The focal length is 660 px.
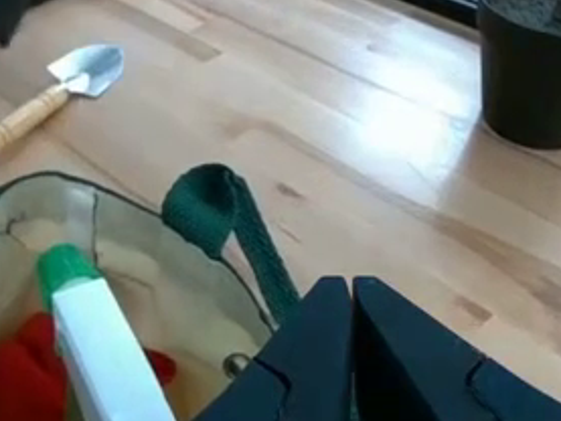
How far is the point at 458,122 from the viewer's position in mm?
493

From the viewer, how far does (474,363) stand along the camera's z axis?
0.07m

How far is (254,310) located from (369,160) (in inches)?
10.76

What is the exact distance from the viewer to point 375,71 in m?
0.55

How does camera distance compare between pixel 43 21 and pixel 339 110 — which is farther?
pixel 43 21

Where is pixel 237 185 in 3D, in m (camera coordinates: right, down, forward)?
(-0.015, -0.009, 0.229)

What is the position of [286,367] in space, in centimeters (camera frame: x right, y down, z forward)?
(0.1, 1.7, 7.4)

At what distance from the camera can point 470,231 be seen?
41.0cm

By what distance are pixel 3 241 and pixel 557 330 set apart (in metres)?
0.28

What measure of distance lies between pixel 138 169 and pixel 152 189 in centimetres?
2.6

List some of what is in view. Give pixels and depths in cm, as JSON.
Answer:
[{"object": "green-and-white spray bottle", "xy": [104, 353], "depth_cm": 15.8}]

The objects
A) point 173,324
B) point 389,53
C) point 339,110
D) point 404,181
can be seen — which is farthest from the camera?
point 389,53

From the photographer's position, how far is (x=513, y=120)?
459 mm

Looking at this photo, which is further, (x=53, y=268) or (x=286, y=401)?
(x=53, y=268)

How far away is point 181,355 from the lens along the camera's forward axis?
217mm

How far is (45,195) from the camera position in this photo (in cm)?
24.6

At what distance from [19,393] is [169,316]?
2.24 inches

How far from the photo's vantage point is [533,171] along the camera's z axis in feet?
1.48
